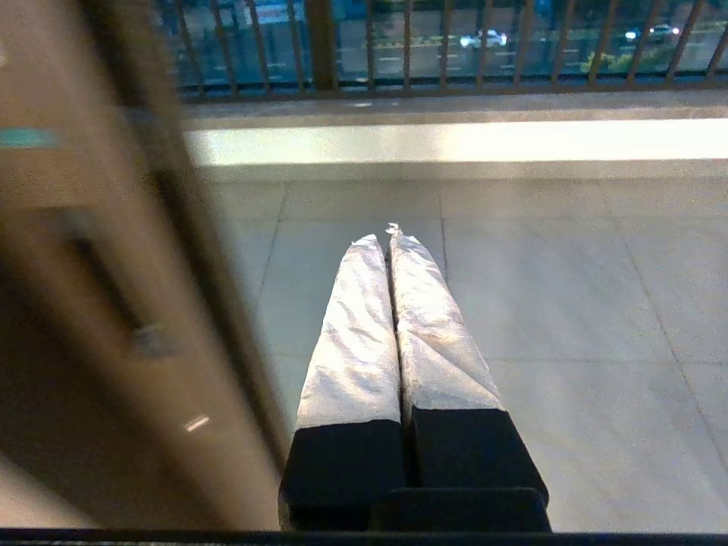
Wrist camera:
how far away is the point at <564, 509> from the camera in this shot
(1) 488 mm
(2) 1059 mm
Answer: 2
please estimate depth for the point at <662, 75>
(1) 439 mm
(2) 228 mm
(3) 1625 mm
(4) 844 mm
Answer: 3
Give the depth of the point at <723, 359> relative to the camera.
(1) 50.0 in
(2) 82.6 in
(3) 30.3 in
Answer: 1
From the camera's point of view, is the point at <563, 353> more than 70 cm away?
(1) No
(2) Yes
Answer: 2
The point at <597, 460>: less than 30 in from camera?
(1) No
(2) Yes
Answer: 1
